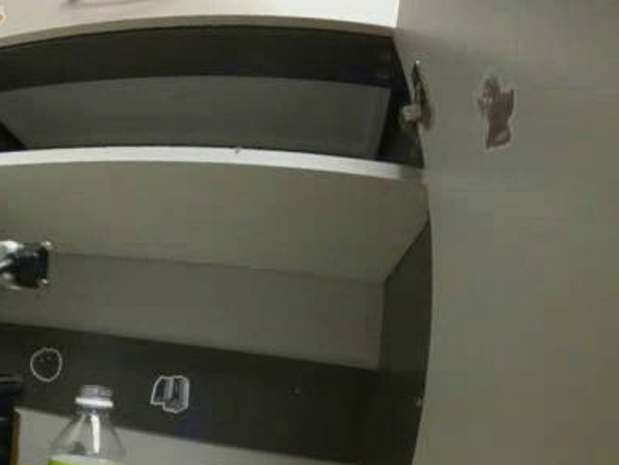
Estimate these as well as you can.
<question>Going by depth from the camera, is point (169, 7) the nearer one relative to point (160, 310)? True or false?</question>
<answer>True.</answer>
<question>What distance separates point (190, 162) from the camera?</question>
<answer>Around 14.9 in.</answer>
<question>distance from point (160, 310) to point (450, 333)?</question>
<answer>Estimated: 15.8 in.</answer>
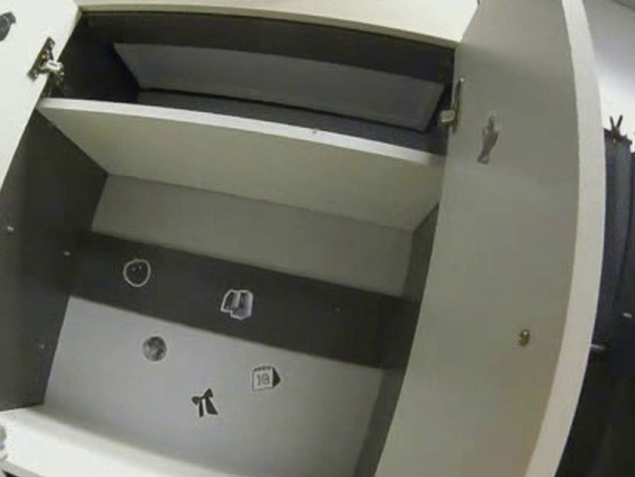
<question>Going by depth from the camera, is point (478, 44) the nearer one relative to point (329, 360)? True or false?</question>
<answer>True.</answer>
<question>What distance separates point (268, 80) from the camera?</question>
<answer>Around 27.5 in.</answer>
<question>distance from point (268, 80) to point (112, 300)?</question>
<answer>Estimated: 17.4 in.</answer>
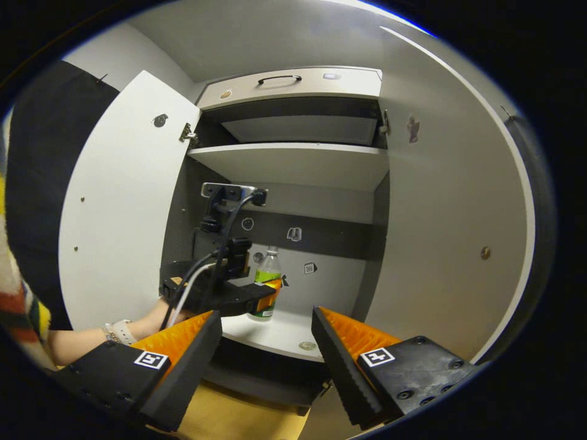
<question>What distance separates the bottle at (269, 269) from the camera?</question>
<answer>Around 17.6 in.</answer>
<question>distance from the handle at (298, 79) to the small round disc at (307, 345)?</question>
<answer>Estimated: 27.5 in.</answer>
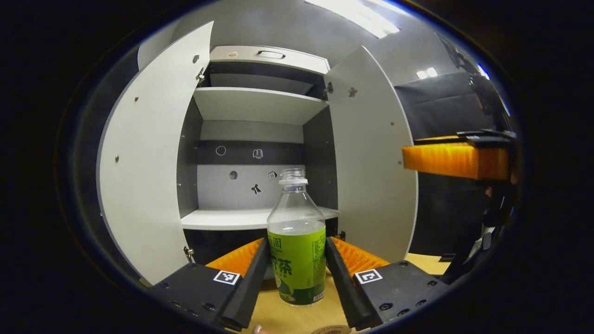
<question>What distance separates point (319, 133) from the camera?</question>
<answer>Around 23.1 in.</answer>
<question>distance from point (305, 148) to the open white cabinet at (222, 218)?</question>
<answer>Estimated: 19.8 in.</answer>
